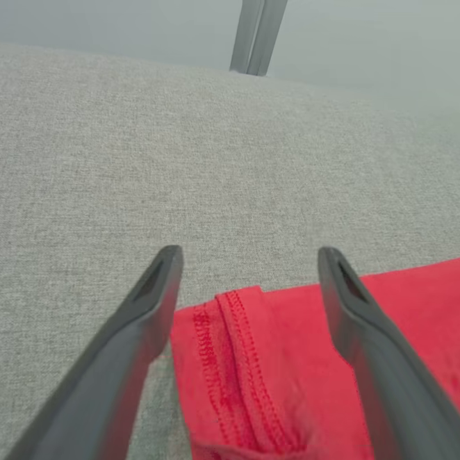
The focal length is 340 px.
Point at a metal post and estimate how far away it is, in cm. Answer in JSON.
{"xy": [258, 35], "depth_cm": 61.1}
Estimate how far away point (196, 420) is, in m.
0.13
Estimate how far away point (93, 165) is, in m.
0.21
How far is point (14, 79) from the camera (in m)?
0.26
